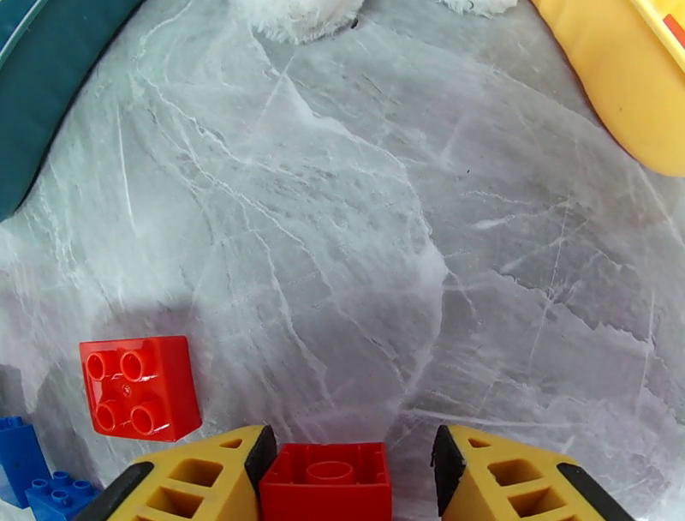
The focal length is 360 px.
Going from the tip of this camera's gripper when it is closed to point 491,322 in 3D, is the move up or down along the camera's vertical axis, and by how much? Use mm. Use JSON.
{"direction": "up", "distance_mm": 30}

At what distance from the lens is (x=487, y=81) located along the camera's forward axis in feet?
0.387

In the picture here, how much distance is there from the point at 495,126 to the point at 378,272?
6.8 cm

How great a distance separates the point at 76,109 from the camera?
12.7 centimetres

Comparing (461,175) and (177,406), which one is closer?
(177,406)

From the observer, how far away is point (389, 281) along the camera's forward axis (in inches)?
4.29

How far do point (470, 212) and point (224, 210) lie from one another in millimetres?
80

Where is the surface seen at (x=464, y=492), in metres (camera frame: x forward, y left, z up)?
(0.066, -0.026, -0.052)

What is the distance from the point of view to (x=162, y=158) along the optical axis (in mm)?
119

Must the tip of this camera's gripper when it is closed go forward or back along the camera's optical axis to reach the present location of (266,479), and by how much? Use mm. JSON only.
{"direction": "back", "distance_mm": 18}

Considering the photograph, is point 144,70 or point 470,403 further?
point 144,70

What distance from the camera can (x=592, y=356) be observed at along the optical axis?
10.2 cm

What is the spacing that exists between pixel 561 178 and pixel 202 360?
0.139m

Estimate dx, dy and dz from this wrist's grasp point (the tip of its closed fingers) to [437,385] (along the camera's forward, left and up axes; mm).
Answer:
(14, -24, 12)

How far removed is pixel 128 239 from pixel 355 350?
0.299 feet

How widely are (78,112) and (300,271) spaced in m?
0.145

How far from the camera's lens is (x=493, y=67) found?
0.119m

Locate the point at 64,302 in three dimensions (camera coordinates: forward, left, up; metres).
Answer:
(0.113, 0.120, -0.017)

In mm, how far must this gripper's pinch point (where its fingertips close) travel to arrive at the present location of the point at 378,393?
18

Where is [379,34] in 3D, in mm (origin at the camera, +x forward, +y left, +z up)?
(123, -12, 91)

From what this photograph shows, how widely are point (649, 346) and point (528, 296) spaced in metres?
0.066

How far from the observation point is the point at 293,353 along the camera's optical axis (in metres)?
0.107

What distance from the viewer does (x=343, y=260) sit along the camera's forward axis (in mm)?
110

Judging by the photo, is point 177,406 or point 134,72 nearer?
point 177,406

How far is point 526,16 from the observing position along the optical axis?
4.86 inches
